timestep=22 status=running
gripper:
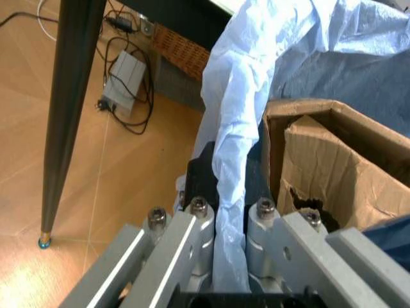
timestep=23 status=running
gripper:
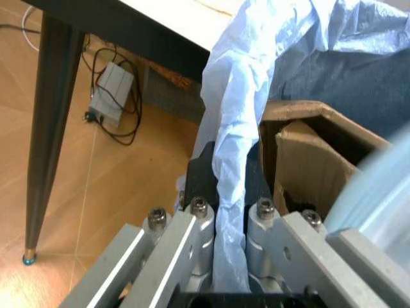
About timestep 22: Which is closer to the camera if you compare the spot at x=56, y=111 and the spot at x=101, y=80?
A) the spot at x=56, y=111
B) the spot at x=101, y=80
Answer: A) the spot at x=56, y=111
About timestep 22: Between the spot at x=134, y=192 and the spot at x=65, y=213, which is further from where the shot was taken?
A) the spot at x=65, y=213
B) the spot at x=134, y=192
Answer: B) the spot at x=134, y=192
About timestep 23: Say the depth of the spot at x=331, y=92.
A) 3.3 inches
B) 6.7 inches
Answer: B) 6.7 inches
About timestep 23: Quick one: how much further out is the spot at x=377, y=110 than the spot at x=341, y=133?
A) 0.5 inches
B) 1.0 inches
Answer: B) 1.0 inches
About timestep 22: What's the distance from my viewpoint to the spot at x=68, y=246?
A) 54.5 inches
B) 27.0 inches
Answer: B) 27.0 inches
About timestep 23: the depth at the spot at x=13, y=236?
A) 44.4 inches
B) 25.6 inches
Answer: B) 25.6 inches
